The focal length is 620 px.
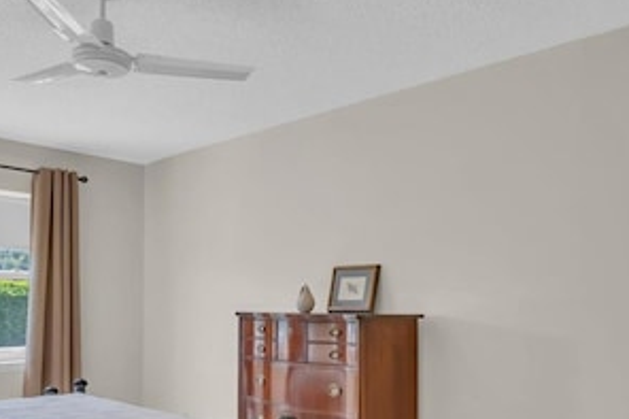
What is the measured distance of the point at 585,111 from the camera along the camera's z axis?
117 inches

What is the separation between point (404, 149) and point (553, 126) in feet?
2.74

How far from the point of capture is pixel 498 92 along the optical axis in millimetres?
3273

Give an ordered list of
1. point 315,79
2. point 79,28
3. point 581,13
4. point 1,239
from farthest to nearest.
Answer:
point 1,239 → point 315,79 → point 581,13 → point 79,28

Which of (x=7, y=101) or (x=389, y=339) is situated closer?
(x=389, y=339)

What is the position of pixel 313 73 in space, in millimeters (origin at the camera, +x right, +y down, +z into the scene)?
(-10, -695, 3419)

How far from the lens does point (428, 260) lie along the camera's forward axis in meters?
3.41

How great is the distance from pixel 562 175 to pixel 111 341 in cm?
375

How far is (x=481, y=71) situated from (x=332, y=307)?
5.08 ft

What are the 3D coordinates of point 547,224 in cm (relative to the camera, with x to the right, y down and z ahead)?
(111, 9, 300)

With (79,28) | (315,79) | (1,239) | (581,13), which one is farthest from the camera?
(1,239)

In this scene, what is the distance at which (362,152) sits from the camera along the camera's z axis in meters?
3.82

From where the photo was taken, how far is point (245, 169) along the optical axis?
15.1 ft

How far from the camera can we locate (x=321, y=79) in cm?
352

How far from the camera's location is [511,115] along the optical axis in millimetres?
3209

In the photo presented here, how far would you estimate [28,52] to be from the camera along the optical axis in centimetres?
312

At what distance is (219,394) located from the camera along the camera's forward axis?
4.50m

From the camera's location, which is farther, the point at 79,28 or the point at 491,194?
the point at 491,194

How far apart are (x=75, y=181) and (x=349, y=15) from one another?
298 cm

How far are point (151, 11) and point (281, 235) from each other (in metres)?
1.88

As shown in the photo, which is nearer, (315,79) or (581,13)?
(581,13)

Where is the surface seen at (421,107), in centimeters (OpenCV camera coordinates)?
(59, -54, 357)

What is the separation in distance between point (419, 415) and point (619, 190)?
4.92 ft
